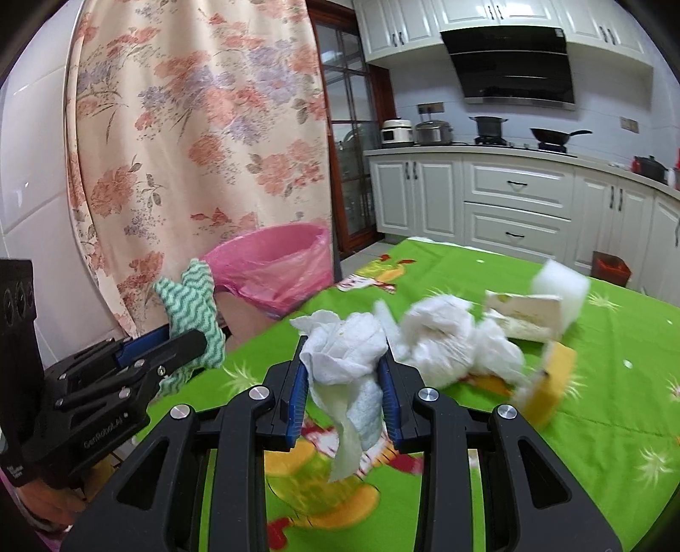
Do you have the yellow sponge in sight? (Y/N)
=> Y.
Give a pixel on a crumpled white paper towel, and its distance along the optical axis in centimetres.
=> column 344, row 352, 10 centimetres
